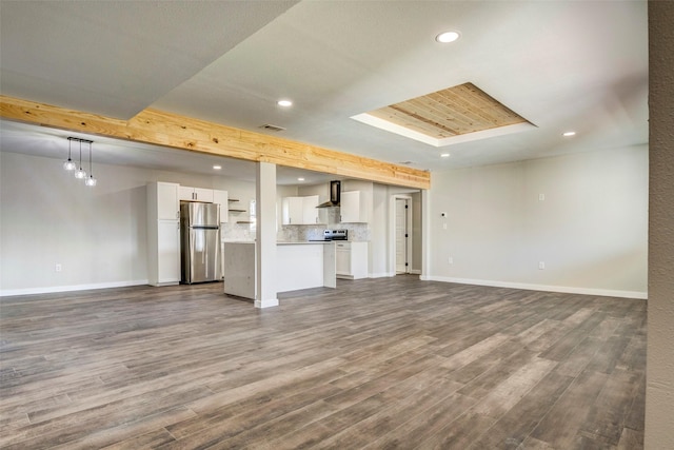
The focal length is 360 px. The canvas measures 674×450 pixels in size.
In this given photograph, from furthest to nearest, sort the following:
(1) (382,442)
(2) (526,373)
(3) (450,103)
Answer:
1. (3) (450,103)
2. (2) (526,373)
3. (1) (382,442)

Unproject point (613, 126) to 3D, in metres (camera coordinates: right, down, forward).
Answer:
(3.59, -1.27, 4.65)

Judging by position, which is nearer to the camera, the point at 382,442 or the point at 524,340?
the point at 382,442

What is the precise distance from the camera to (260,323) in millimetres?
4215

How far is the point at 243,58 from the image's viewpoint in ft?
9.07

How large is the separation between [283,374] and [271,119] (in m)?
2.87

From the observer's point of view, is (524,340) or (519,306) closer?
(524,340)

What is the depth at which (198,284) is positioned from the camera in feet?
25.1

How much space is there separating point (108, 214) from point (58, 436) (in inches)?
244

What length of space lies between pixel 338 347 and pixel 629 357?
245cm

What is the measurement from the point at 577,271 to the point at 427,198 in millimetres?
3266

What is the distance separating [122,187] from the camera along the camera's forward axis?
7262 millimetres

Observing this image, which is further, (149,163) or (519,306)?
(149,163)

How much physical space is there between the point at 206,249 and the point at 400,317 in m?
4.98

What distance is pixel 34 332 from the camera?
12.6ft

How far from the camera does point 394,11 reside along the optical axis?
216 centimetres

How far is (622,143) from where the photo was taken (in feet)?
18.3

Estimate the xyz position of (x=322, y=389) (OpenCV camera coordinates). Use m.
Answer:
(-0.10, 1.11, 2.42)

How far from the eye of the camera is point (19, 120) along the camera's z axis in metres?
3.31

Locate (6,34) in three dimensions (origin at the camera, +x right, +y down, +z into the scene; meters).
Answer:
(-1.98, -1.15, 2.15)

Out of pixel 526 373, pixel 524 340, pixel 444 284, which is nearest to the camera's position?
pixel 526 373

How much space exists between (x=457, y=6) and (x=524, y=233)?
5647 millimetres

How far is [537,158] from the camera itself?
21.7 ft
